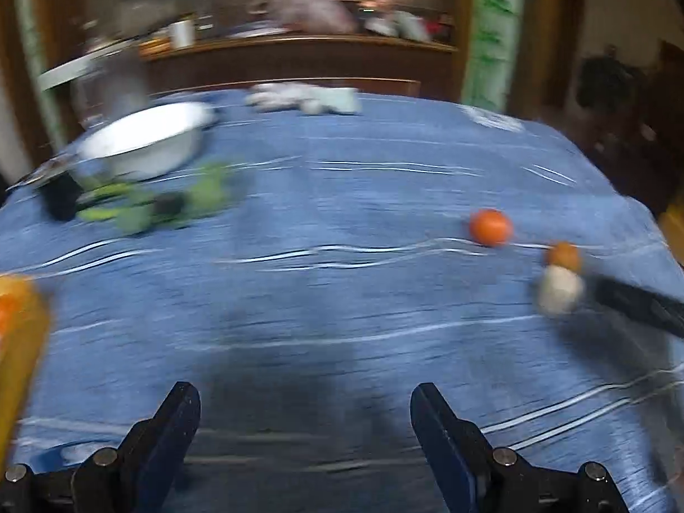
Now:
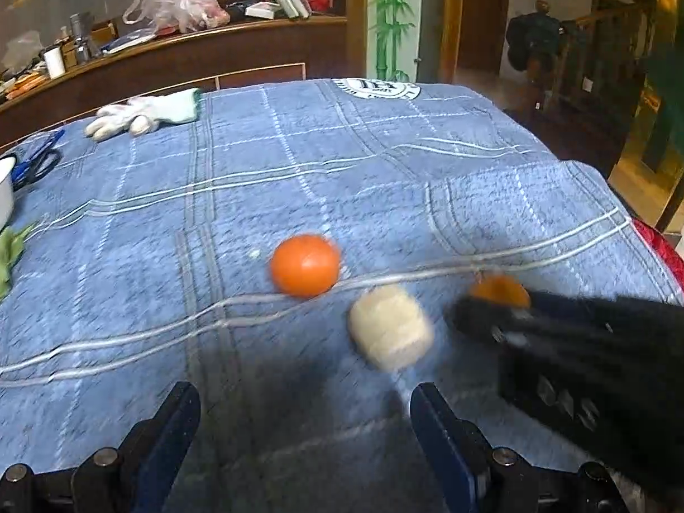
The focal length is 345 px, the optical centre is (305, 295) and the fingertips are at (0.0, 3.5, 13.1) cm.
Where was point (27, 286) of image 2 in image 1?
[260, 203]
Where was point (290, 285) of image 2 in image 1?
[484, 237]
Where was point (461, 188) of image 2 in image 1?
[562, 202]
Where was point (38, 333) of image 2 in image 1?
[289, 236]
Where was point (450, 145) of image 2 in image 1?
[550, 173]
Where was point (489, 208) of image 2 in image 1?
[578, 218]
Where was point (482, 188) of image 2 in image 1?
[574, 204]
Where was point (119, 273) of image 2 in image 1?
[354, 209]
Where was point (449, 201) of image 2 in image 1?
[555, 209]
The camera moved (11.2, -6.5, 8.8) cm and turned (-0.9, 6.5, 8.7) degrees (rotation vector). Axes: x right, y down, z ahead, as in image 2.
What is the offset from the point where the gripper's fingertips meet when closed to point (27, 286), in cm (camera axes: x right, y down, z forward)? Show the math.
Same point in image 1: (260, 203)
Lens distortion: too large to triangulate
Estimated depth: about 18.7 cm
Right of the camera: about -19.9 cm
Down from the camera: about -0.6 cm
From the fingertips = (right, down, depth) - fingertips = (-19.9, -0.6, 18.7) - (0.0, 3.5, 13.1) = (-19.9, -4.1, 5.6) cm
Is that point where the fingertips would close? no
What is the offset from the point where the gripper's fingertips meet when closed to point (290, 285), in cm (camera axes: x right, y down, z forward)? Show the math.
Same point in image 1: (484, 237)
Lens distortion: too large to triangulate
Estimated depth: about 16.7 cm
Right of the camera = (x - centre x) * depth / focal length = (290 - 305) * 16.7 / 345 = -0.7 cm
Down from the camera = (y - centre y) * depth / focal length = (285 - 295) * 16.7 / 345 = -0.5 cm
From the fingertips = (right, down, depth) - fingertips = (-0.7, -0.5, 16.7) - (0.0, 3.5, 13.1) = (-0.7, -4.0, 3.6) cm
Is that point where the fingertips would close? no
